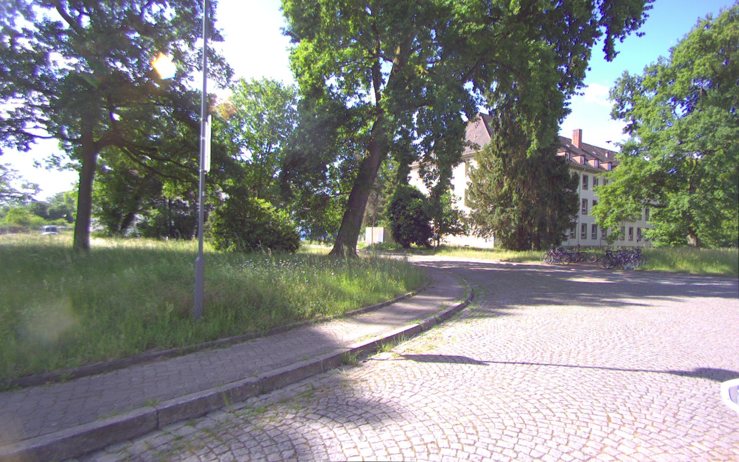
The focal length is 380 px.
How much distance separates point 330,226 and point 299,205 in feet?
7.59

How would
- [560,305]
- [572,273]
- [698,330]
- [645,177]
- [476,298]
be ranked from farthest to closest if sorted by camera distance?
[645,177], [572,273], [476,298], [560,305], [698,330]

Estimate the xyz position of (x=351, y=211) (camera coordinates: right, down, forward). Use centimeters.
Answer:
(-106, -109, 1954)

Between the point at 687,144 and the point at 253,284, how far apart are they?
40.4m

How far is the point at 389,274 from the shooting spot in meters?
10.5

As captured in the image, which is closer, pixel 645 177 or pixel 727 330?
pixel 727 330

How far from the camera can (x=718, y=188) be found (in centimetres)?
3756

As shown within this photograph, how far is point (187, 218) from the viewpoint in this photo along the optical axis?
38.4m

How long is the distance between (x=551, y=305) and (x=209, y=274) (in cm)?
752

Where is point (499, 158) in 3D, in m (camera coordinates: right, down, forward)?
(10.90, -6.26, 32.65)

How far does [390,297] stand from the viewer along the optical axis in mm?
8841

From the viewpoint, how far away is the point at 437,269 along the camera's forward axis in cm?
1721

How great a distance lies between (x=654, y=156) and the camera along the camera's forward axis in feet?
116

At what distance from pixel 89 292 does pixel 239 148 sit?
1491 inches

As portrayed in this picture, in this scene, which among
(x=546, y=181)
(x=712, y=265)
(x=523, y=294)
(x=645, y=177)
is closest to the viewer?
(x=523, y=294)

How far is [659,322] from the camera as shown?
7056mm

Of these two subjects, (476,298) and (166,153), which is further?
(166,153)

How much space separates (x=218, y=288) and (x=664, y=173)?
145 ft

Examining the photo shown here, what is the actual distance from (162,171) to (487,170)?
26657 mm

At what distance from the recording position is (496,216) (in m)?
31.6

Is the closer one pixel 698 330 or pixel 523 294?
pixel 698 330

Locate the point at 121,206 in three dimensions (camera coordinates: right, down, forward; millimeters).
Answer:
(-26328, -2778, 39808)

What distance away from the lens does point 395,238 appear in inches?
1599
